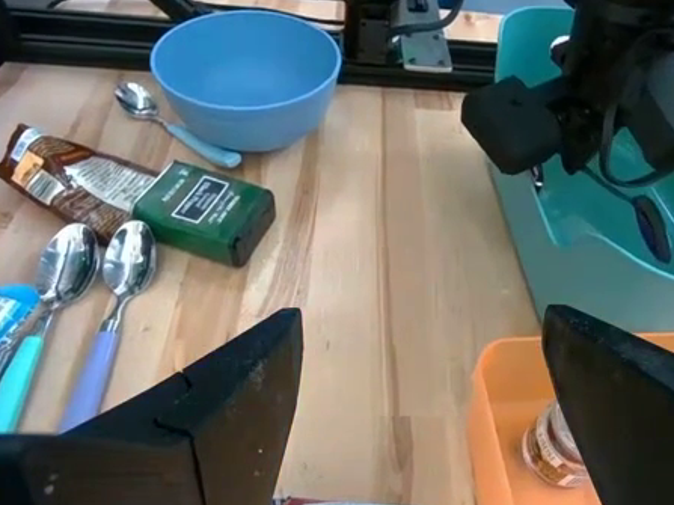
### Is the spot at (406, 12) more in the foreground than the spot at (466, 481)?
nope

### Compute the depth of the small jar near (555, 443) in camera coordinates. Answer in millimetres. Number only.
241

### What's the depth to the spot at (3, 303) in millimetres? Number only.
305

### Which is at a greater distance from the camera, the spot at (196, 380) or the spot at (629, 237)?
spot at (629, 237)

### How far into the scene is the spot at (231, 281), counting from the camera in millimetres? Number only.
353

### What distance separates the spot at (655, 74) from the camera in millimetres? Number only.
244

